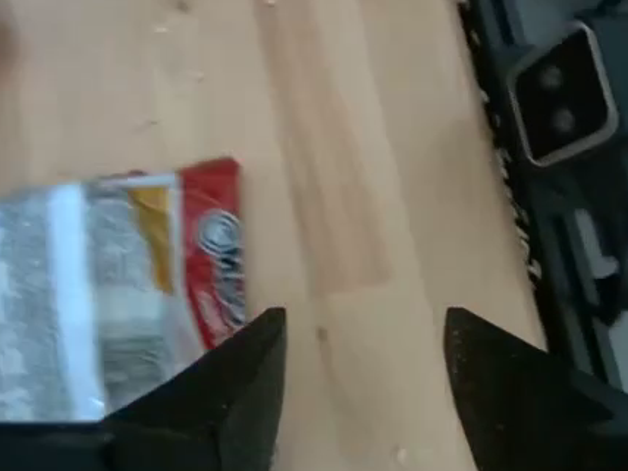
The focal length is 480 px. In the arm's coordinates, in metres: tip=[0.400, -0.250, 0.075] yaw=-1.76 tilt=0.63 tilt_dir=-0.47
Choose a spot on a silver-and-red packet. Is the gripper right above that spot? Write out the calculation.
Silver-and-red packet: at (50, 319)
Going straight down, the gripper lands at: (305, 342)
Error right in the image: about -0.081 m
Error up in the image: about 0.004 m
Image right, in the arm's axes = (cos(yaw), sin(yaw)) = (cos(-1.76), sin(-1.76)) = (-0.188, -0.982)
Image up, in the arm's axes = (-sin(yaw), cos(yaw)) = (0.982, -0.188)
Move = error right * image right + error up * image up = -0.081 * (-0.188, -0.982) + 0.004 * (0.982, -0.188) = (0.019, 0.079) m
Goal = tip + move = (0.400, -0.250) + (0.019, 0.079) = (0.419, -0.171) m
Length of the move = sqrt(0.019^2 + 0.079^2) = 0.081 m
Lined up (within 0.02 m)? 0.081 >= 0.02, so no
